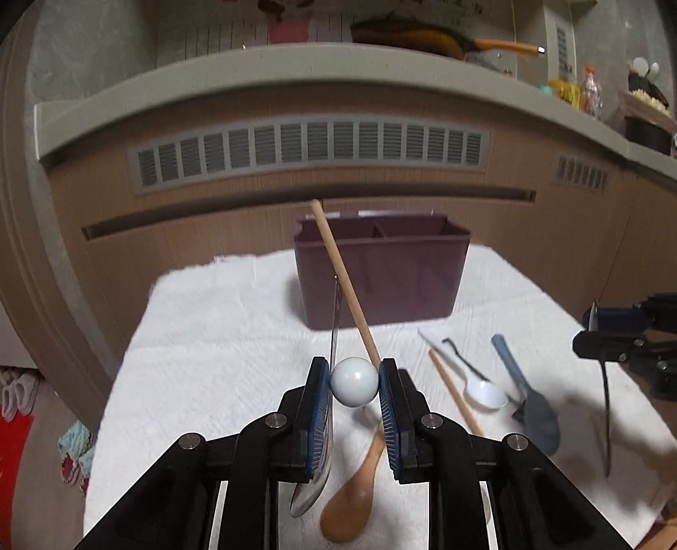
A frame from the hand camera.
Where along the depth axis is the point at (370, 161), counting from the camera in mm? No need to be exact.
408 mm

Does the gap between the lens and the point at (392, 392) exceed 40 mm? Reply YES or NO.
YES

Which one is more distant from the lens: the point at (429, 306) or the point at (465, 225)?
the point at (465, 225)

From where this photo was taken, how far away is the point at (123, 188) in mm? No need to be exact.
345 mm

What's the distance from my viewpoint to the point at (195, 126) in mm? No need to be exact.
333 mm

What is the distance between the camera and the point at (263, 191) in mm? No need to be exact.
409 mm

